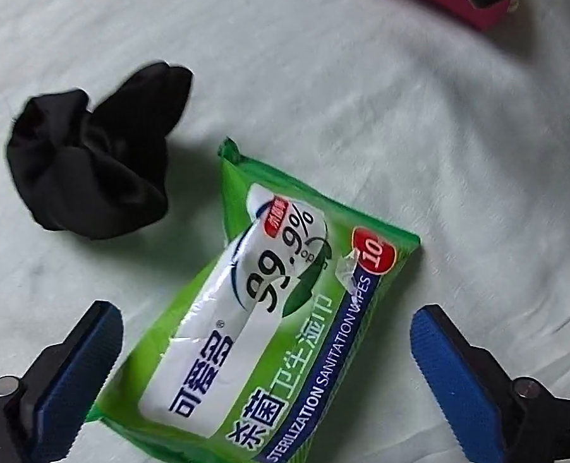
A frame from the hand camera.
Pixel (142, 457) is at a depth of 0.126 meters.
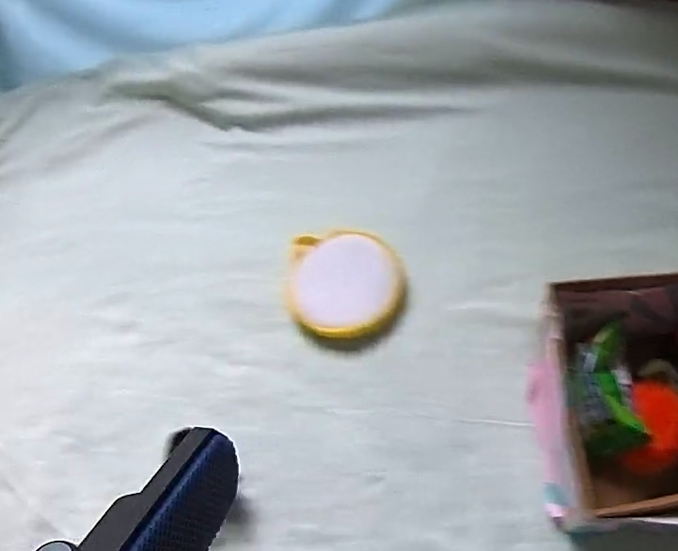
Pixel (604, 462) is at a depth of 0.394 meters.
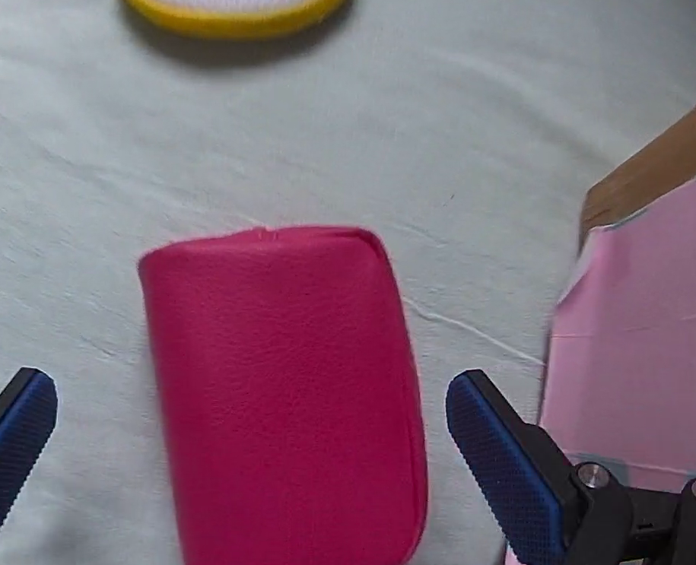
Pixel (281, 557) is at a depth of 0.097 meters.
